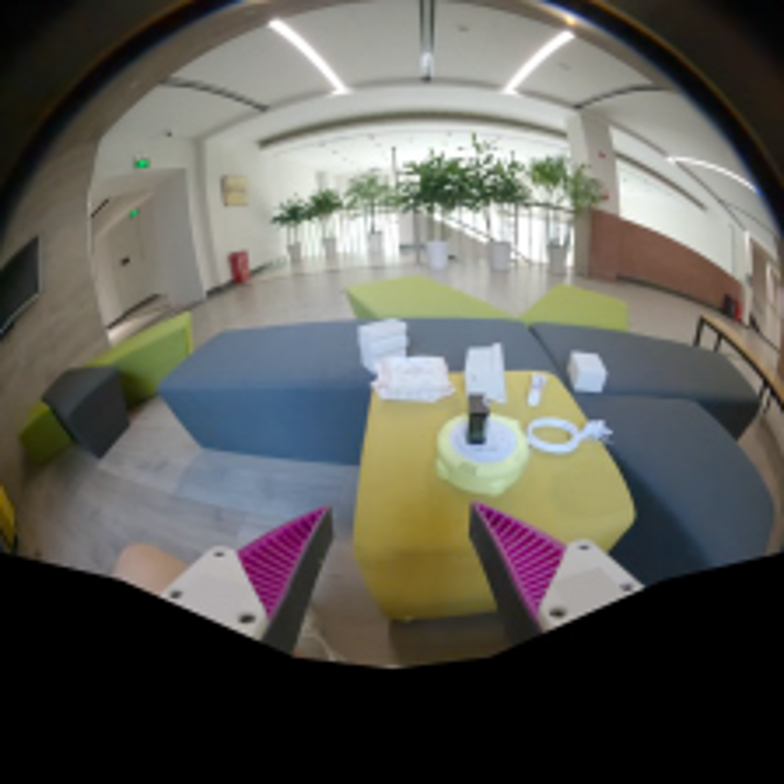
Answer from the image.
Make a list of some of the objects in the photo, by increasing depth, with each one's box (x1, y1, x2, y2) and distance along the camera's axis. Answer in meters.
1. small black device: [466, 396, 490, 444]; 0.386 m
2. white tissue pack: [371, 357, 455, 402]; 0.585 m
3. white box: [567, 354, 606, 392]; 0.637 m
4. dark blue bench: [161, 318, 556, 466]; 0.793 m
5. green bench: [346, 276, 630, 332]; 1.390 m
6. potted green plant: [528, 158, 602, 273]; 3.187 m
7. potted green plant: [469, 136, 532, 270]; 3.214 m
8. potted green plant: [396, 150, 469, 270]; 3.293 m
9. red fire extinguisher box: [231, 252, 248, 284]; 4.436 m
10. potted green plant: [343, 172, 392, 252]; 5.094 m
11. potted green plant: [308, 189, 343, 259]; 5.273 m
12. potted green plant: [273, 196, 308, 262]; 5.410 m

